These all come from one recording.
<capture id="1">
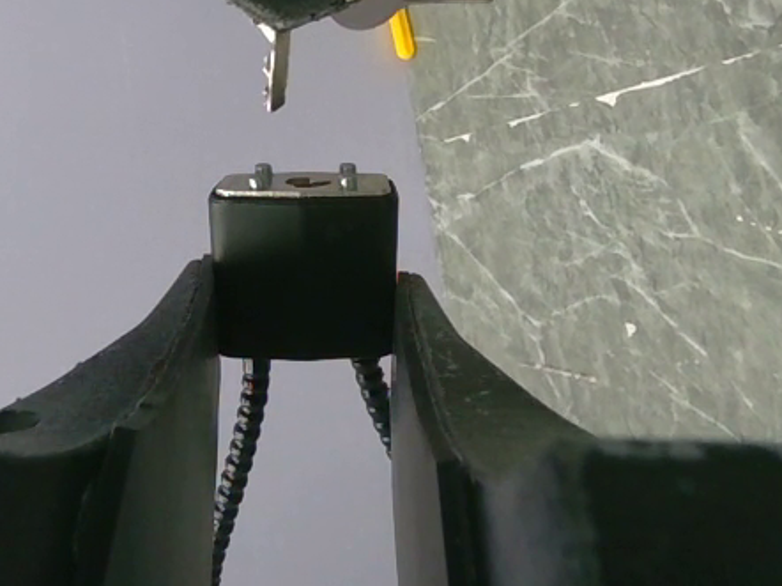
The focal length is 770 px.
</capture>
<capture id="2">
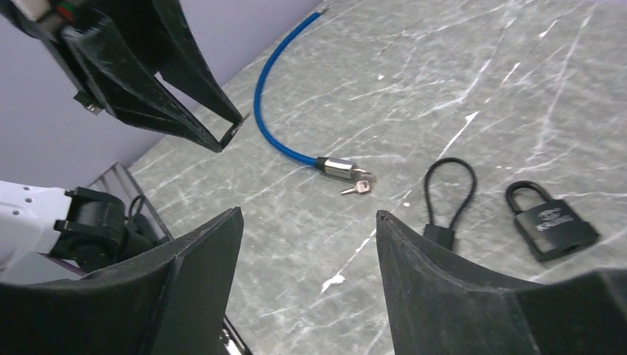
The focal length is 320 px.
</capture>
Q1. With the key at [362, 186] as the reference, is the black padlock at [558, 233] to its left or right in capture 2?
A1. right

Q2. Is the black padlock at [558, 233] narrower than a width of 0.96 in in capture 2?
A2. no

